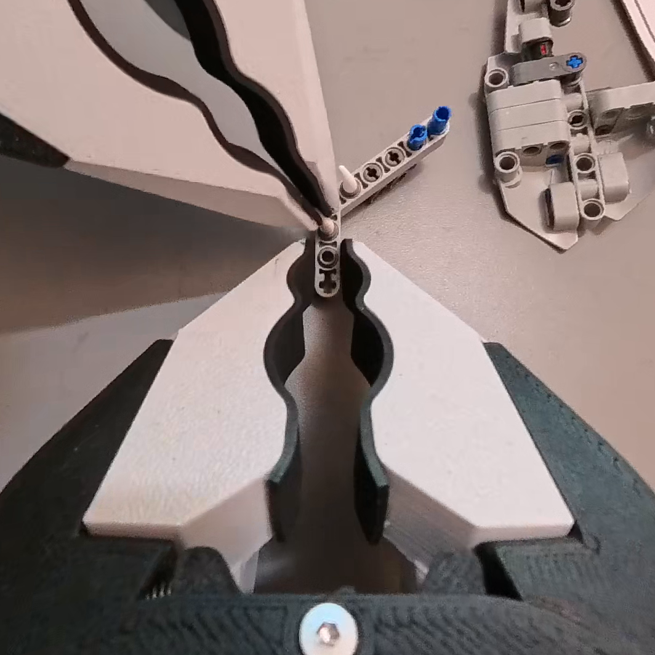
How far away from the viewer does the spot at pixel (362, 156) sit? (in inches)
The depth is 6.4 inches.
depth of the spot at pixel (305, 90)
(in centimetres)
10.1 centimetres, roughly.
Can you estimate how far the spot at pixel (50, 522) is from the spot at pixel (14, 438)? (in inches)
Straight line: 3.4 inches.
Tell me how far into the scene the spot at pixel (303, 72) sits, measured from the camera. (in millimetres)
Its depth is about 99 millimetres.
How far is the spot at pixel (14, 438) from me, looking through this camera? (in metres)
Maybe 0.137 metres.
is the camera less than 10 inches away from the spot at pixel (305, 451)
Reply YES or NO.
YES.
